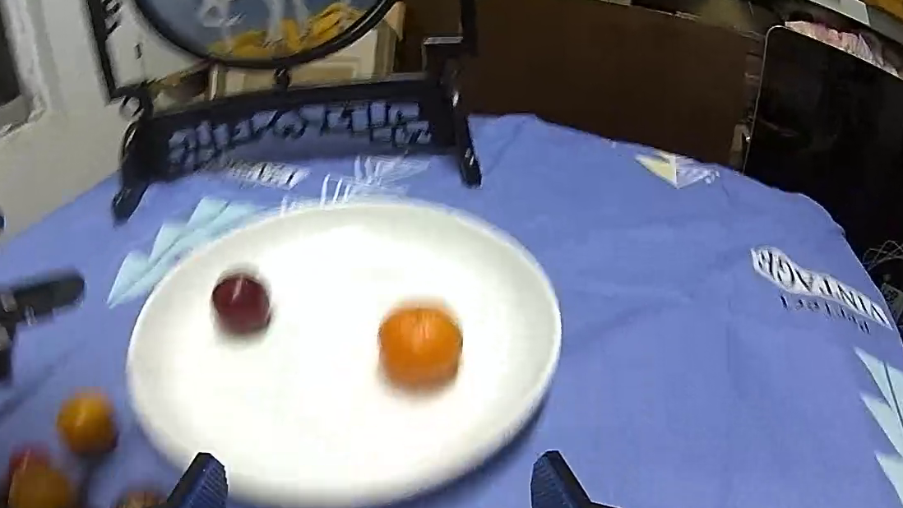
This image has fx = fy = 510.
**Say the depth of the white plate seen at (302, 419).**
Maybe 270 mm.

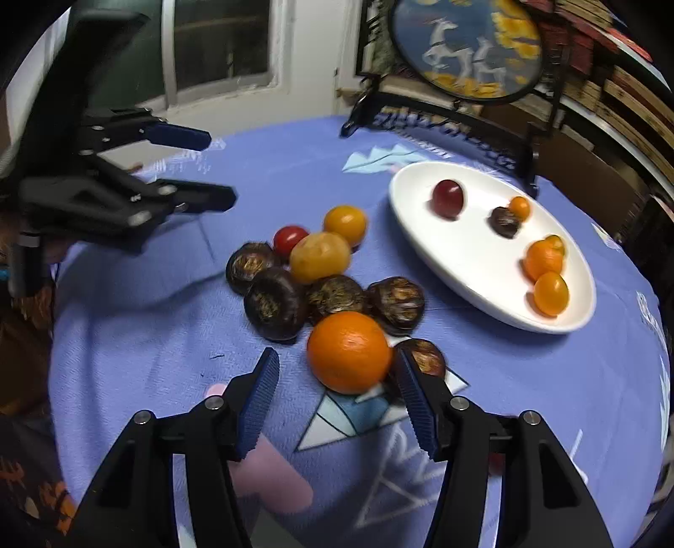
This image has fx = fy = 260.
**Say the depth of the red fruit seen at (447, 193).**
Maybe 234 mm.

